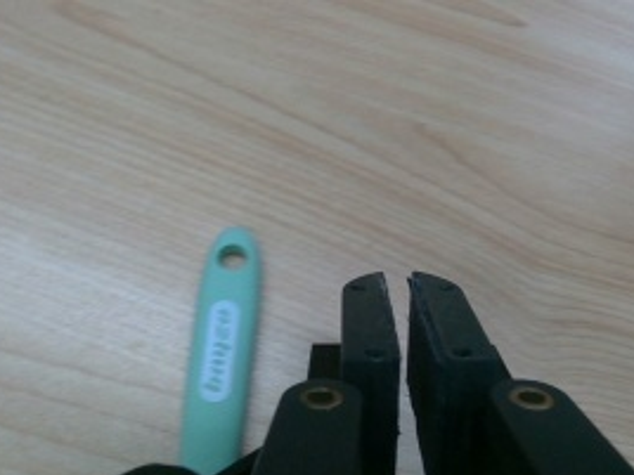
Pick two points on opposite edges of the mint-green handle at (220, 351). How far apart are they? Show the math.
Physical span ~ 1.4 cm
Endpoints: (193, 348), (251, 356)
Apparent span = sqrt((251 - 193)**2 + (356 - 348)**2) = 59 px
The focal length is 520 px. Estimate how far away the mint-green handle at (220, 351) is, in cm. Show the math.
Depth = focal length * physical span / apparent span = 520 * 1.4 / 59 = 12.3 cm
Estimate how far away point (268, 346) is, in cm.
13.2
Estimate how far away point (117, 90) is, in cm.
15.0
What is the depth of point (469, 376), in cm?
7.5
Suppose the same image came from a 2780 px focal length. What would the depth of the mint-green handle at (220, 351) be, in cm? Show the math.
Depth = focal length * physical span / apparent span = 2780 * 1.4 / 59 = 66.0 cm
